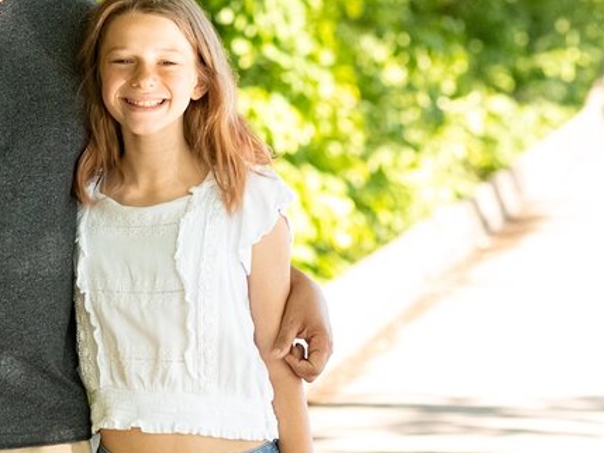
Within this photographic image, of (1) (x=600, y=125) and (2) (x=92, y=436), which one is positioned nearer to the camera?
(2) (x=92, y=436)

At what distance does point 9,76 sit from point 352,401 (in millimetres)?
5504

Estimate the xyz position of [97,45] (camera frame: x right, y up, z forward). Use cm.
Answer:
(-36, 31, 309)

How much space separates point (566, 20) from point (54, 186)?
24.3 metres

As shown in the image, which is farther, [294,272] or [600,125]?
[600,125]

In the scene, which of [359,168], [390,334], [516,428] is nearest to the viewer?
[516,428]

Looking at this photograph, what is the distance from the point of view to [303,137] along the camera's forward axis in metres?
10.0

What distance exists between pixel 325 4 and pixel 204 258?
872cm

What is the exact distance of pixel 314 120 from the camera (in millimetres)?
10918

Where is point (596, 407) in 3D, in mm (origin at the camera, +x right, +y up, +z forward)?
(1357, -832, 8268)

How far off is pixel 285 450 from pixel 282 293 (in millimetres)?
274

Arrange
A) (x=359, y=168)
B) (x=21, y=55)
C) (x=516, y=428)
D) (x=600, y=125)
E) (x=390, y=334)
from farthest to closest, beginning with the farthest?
(x=600, y=125) → (x=359, y=168) → (x=390, y=334) → (x=516, y=428) → (x=21, y=55)

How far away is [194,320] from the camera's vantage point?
10.1ft

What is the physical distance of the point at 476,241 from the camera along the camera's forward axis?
13838 mm

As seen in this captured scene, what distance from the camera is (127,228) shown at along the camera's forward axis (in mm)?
3079

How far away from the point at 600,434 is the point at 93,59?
508cm

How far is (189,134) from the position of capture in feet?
10.6

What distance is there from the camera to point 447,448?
7.53 m

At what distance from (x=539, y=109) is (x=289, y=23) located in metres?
14.5

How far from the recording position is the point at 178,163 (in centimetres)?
319

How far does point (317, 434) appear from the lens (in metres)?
7.72

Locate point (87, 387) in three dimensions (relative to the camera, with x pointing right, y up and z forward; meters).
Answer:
(-0.37, -0.28, 3.09)

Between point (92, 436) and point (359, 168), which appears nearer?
point (92, 436)
